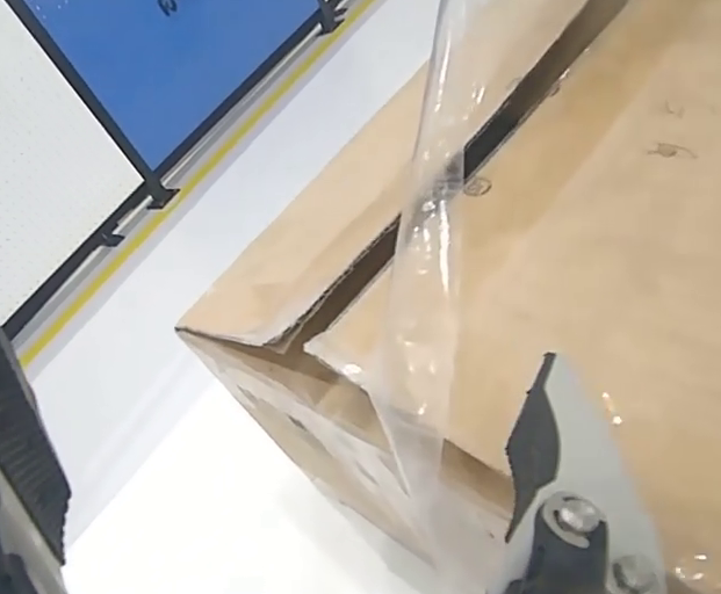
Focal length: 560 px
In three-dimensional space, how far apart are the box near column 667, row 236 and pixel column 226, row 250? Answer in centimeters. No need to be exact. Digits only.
175
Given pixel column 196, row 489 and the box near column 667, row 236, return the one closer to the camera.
box near column 667, row 236
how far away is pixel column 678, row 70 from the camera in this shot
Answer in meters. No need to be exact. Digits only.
0.22
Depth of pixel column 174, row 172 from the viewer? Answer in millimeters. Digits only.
2466
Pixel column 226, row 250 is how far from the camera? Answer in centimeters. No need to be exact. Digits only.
184
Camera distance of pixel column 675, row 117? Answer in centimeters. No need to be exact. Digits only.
21
